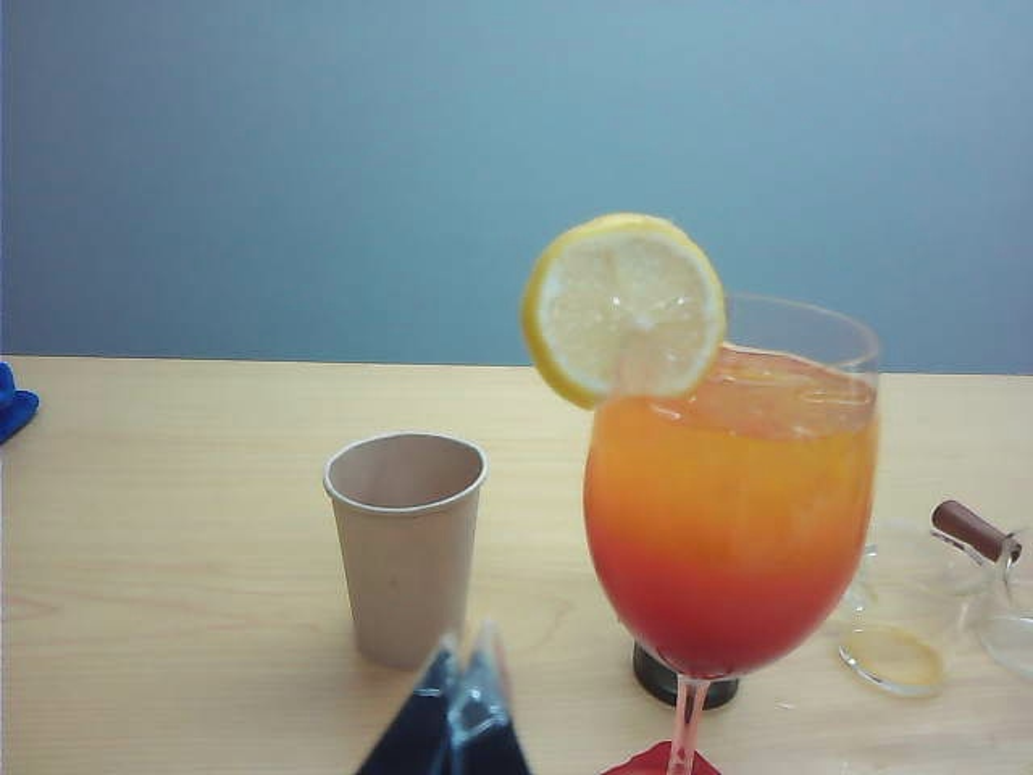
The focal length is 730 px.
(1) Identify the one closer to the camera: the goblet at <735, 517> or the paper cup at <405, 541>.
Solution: goblet
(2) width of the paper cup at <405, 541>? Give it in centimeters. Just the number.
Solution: 6.4
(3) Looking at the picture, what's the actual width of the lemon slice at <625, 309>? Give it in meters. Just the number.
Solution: 0.053
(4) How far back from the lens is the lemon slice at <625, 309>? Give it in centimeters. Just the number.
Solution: 18.5
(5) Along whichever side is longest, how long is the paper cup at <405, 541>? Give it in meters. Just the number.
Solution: 0.111
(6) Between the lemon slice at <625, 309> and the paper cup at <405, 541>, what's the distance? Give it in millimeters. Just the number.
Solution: 173
